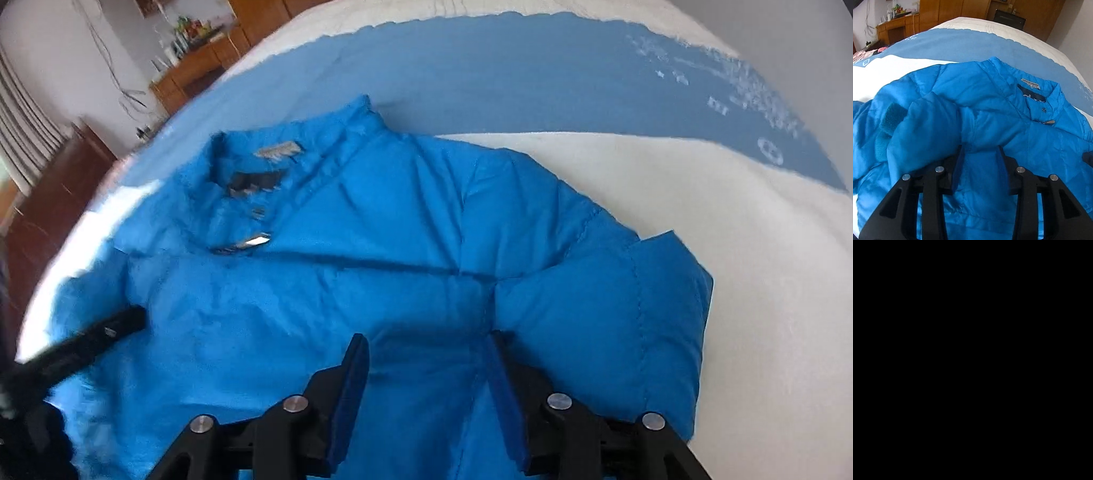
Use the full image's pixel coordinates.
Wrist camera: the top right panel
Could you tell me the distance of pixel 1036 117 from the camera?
0.497 feet

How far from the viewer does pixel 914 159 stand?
76 millimetres

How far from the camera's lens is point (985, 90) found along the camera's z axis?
0.150 m

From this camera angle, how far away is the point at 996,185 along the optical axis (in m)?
0.092

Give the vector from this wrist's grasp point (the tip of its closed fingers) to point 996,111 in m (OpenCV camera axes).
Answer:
(0.022, -0.047, 0.009)

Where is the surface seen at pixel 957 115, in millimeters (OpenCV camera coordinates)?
(-17, -5, 121)

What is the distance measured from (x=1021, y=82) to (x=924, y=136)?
0.189 m

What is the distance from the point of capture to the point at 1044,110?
0.541 feet

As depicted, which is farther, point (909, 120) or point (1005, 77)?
point (1005, 77)

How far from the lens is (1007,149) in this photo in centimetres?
11.4

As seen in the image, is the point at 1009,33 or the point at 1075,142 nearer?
the point at 1075,142

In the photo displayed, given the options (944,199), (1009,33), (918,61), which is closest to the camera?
(944,199)

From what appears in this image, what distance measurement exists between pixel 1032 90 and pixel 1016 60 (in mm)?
134

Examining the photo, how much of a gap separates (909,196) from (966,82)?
0.144 meters

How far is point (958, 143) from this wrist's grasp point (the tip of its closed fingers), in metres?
0.032

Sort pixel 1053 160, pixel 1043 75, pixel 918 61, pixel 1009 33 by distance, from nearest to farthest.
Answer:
pixel 1053 160 → pixel 918 61 → pixel 1043 75 → pixel 1009 33

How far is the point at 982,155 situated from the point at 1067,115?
0.196 metres

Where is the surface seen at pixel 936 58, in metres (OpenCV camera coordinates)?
(-0.080, -0.134, 0.211)

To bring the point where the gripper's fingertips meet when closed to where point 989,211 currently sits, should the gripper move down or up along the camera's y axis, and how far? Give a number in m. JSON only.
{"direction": "down", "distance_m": 0.049}

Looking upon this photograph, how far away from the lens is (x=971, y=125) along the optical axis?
0.388 feet

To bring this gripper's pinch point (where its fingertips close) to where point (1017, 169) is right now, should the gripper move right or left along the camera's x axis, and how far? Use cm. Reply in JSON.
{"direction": "right", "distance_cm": 2.4}

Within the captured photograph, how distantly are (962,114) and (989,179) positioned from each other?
73mm

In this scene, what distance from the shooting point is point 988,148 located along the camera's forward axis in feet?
0.369

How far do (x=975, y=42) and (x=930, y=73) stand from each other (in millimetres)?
225

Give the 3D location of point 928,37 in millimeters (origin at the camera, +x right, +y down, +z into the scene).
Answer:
(-147, -262, 272)

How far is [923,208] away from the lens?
40 mm

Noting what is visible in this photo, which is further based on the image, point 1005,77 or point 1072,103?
point 1072,103
